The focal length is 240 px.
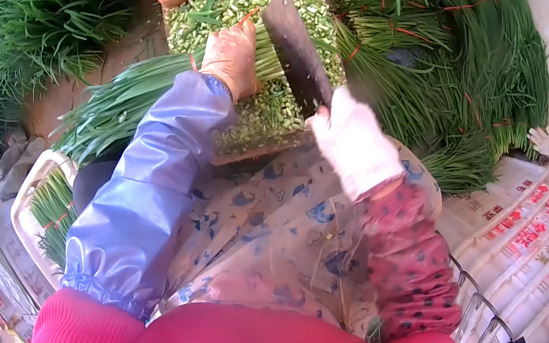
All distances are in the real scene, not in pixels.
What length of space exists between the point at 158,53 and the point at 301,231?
2.226 feet

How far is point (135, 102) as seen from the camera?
327 mm

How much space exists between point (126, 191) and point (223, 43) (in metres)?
0.234

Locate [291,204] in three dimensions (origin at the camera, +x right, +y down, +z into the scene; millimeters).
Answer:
(30, 56, 407)

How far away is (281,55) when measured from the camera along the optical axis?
35.0 centimetres

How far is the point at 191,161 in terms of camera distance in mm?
263

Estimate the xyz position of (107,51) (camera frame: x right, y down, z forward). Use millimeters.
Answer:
(-572, -421, 613)

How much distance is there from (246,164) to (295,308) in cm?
50.2

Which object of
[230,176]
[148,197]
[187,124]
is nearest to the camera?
[148,197]

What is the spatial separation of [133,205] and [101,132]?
0.223 metres

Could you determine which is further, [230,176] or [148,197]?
[230,176]

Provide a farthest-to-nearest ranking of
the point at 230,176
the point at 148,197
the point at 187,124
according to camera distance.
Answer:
the point at 230,176 → the point at 187,124 → the point at 148,197

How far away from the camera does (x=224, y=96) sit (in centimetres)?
26.9

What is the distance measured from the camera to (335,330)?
23.3 cm

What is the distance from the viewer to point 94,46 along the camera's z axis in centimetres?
58.6

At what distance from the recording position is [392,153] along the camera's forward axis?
255 millimetres

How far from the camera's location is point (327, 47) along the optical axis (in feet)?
1.251

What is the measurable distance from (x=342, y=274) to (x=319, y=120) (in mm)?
234

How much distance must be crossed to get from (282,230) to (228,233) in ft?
0.380

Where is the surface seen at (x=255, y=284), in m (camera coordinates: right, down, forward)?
(-0.025, 0.157, 0.310)

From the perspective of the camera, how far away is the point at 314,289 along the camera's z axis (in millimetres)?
361

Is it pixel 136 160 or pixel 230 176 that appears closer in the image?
pixel 136 160
